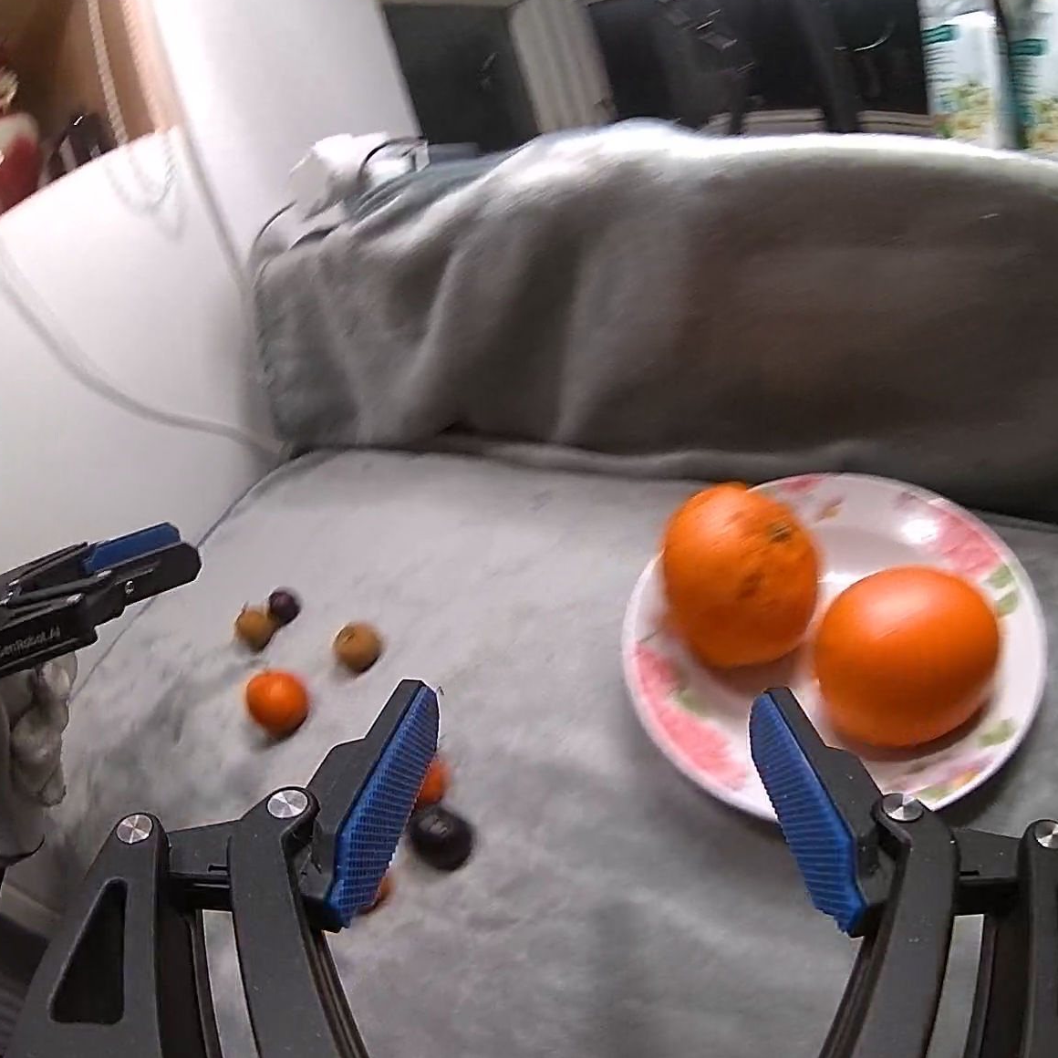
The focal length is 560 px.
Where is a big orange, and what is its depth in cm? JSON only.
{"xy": [740, 563], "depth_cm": 19.6}
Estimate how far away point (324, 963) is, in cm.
4.7
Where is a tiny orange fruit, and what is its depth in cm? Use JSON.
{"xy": [278, 703], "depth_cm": 25.4}
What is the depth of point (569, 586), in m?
0.30
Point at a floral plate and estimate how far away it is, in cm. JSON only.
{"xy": [866, 522], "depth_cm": 25.4}
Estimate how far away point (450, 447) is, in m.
0.43
